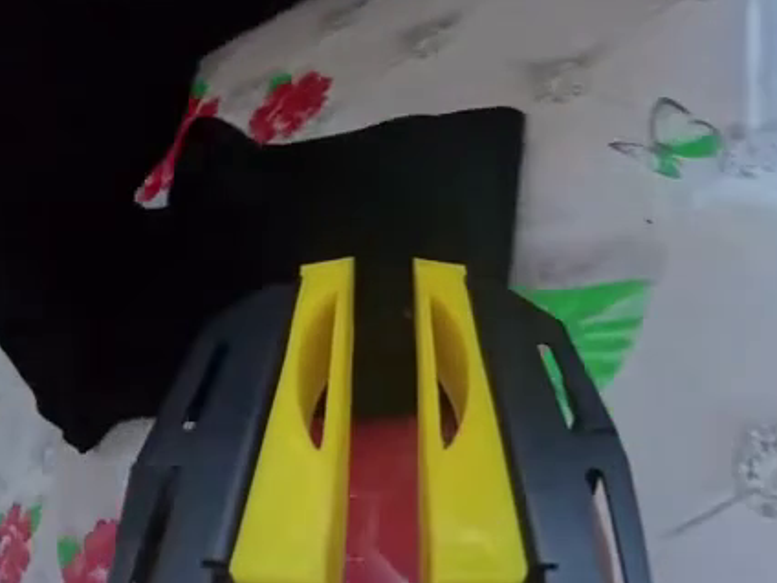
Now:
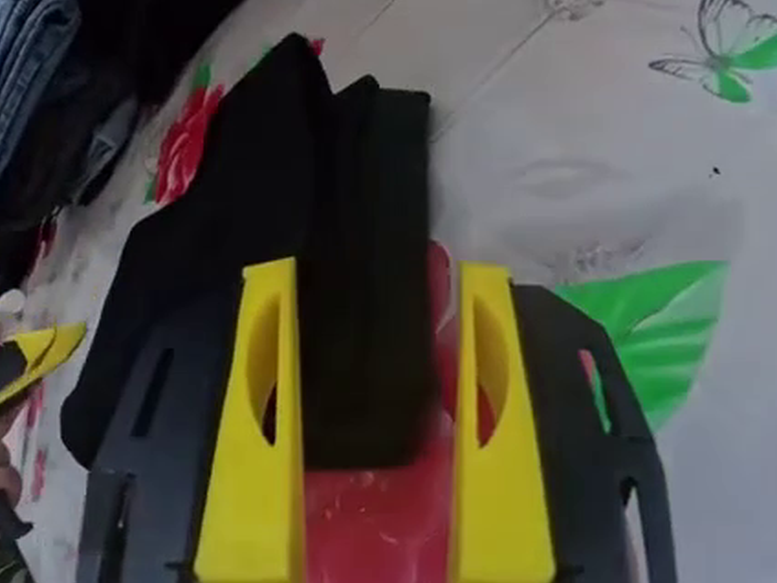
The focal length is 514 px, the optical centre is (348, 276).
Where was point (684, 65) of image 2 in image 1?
[635, 147]
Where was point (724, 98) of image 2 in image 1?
[662, 173]
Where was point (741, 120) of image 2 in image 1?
[672, 189]
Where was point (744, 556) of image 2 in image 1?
[662, 494]
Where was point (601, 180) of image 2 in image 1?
[562, 219]
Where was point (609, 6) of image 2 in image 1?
[584, 97]
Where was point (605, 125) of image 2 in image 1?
[570, 181]
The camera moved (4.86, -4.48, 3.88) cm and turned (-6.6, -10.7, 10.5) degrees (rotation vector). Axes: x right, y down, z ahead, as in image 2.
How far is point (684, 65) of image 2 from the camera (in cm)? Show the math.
Match in image 1: (635, 147)
Lens distortion: too large to triangulate
Depth ≈ 17.3 cm
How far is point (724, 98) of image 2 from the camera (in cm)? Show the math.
Match in image 1: (662, 173)
Lens distortion: too large to triangulate
Depth ≈ 15.9 cm
